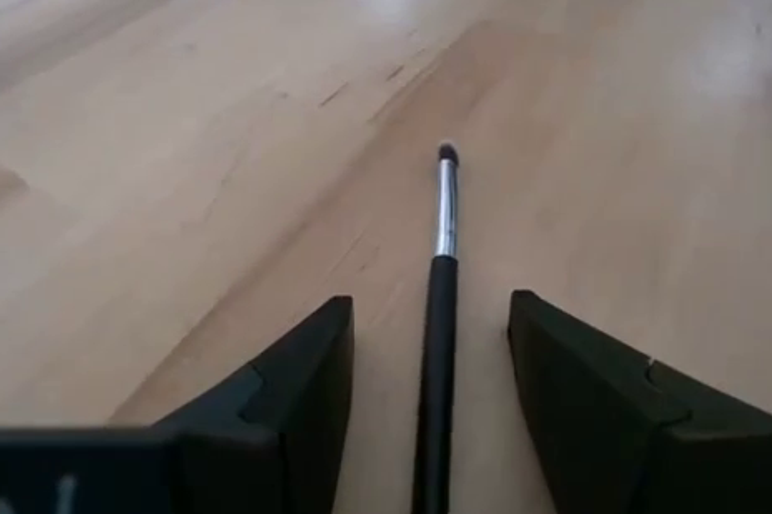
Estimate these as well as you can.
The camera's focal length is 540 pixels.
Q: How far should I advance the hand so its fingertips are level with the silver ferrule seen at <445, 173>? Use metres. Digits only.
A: 0.026
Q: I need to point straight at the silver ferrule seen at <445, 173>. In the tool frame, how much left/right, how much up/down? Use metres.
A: right 0.004 / up 0.025
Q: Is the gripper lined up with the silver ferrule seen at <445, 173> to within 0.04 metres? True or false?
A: True.
